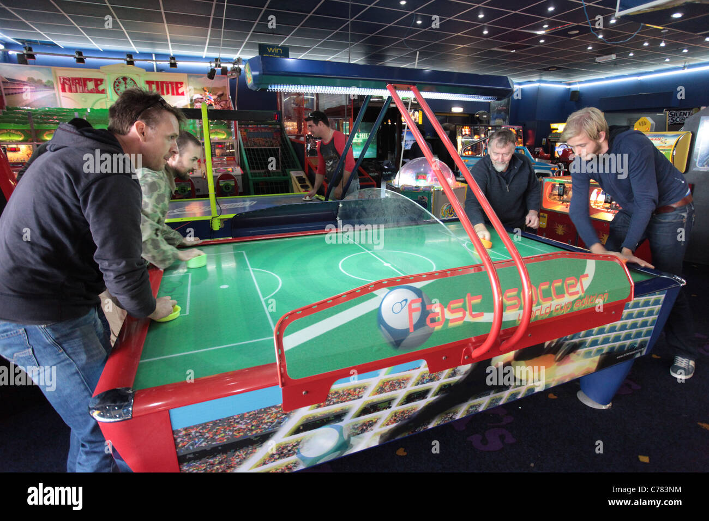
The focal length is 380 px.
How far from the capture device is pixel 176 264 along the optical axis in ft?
7.18

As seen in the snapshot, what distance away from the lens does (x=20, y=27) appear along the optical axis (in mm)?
7535

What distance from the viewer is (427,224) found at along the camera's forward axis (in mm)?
2738

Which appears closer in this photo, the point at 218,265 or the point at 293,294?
the point at 293,294

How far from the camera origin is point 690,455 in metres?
1.99

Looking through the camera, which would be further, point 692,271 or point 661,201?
point 692,271

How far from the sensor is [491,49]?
368 inches

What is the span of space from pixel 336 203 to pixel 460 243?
131 cm

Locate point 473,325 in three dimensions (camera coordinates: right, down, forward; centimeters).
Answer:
(45, 25, 143)

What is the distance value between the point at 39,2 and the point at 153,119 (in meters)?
7.36

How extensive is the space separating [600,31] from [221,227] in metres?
8.70

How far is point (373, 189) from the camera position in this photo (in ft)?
9.64

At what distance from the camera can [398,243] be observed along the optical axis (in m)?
2.58

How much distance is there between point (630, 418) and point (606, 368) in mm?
552

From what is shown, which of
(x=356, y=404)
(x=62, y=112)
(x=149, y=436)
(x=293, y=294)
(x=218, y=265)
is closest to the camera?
(x=149, y=436)

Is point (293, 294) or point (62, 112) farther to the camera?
point (62, 112)

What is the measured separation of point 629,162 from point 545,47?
8848 millimetres

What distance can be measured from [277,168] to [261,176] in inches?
16.0

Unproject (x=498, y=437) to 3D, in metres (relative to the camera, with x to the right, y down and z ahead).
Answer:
(0.81, 1.00, 2.13)

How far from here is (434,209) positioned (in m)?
5.02

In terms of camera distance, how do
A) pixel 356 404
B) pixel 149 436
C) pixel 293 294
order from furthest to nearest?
pixel 293 294
pixel 356 404
pixel 149 436

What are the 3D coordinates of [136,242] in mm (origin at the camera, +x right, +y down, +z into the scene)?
(-702, -57, 1218)

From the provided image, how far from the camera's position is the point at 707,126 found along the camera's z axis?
14.4 feet
